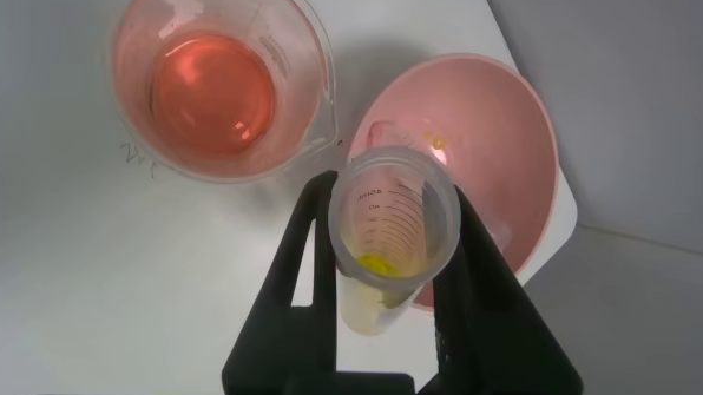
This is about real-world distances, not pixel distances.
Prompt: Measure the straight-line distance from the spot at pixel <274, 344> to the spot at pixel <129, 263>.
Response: Approx. 19.9 centimetres.

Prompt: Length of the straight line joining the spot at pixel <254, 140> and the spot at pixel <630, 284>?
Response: Approx. 36.3 centimetres.

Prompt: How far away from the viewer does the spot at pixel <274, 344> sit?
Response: Approx. 6.9 centimetres.

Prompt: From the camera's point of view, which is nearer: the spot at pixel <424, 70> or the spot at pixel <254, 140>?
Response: The spot at pixel <424, 70>.

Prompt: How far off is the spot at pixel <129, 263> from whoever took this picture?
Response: Approx. 22.8 centimetres.

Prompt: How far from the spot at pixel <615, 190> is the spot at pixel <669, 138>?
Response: Approx. 7.6 centimetres.

